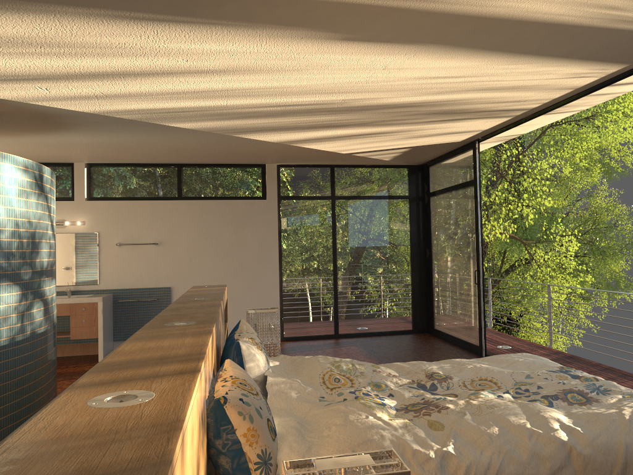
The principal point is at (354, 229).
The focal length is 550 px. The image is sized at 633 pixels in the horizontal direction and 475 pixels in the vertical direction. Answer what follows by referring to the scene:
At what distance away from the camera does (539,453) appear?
1925mm

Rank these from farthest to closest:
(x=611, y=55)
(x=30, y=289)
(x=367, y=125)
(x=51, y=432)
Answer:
(x=367, y=125) > (x=611, y=55) > (x=30, y=289) > (x=51, y=432)

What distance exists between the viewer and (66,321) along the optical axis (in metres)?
6.94

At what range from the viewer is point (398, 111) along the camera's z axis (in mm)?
3828

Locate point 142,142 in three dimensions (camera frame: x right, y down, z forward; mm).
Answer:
(-1606, -656, 4135)

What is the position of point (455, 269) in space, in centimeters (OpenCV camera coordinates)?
(129, 51, 695)

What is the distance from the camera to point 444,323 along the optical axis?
7368 millimetres

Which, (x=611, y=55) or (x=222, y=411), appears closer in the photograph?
(x=222, y=411)

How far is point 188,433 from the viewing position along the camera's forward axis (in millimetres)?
1106

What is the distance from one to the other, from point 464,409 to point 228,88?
1.77 meters

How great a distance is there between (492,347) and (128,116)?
5.31 m

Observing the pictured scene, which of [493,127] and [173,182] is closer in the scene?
[493,127]

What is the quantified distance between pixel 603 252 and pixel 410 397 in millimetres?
16269

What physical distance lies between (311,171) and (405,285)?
215 cm

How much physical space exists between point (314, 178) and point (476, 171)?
2486 millimetres

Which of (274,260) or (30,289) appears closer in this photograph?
(30,289)

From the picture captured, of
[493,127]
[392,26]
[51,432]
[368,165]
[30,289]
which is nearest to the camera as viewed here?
[51,432]

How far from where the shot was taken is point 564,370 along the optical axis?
9.60 ft

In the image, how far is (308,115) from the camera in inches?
136

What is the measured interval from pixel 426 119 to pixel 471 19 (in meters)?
2.13

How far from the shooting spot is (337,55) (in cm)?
236

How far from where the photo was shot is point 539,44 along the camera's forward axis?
9.06 ft

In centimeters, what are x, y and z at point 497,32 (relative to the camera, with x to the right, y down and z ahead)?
(64, -88, 244)
